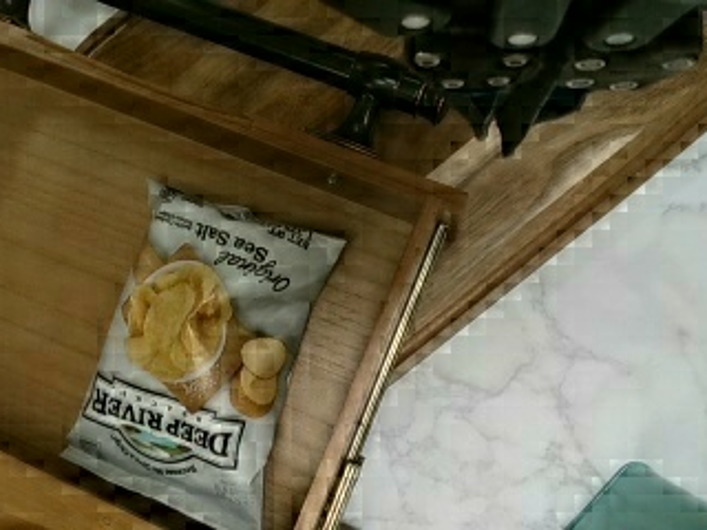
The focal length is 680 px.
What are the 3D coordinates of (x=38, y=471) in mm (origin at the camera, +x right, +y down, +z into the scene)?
(-149, 98, 328)

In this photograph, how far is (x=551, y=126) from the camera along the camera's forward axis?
42.6cm

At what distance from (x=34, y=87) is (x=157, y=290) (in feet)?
0.580

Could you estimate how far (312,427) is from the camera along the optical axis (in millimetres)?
411

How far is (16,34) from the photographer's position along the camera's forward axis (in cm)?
38.7

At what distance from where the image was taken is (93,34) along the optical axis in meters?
0.462

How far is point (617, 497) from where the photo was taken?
41.3 centimetres

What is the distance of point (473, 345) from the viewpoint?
43.3cm

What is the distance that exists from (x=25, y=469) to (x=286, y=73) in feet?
0.909

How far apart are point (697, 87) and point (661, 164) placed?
0.051m

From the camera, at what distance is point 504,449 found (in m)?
0.426

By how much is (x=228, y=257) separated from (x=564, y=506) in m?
0.254

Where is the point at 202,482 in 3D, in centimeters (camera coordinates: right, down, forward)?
(-8.4, 12.1, 38.2)

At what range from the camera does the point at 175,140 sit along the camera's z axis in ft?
1.439

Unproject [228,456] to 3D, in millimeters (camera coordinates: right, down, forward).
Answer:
(-68, 104, 374)

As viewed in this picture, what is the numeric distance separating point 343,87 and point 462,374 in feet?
0.630

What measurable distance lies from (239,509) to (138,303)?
0.128 meters

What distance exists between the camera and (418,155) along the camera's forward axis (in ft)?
1.428
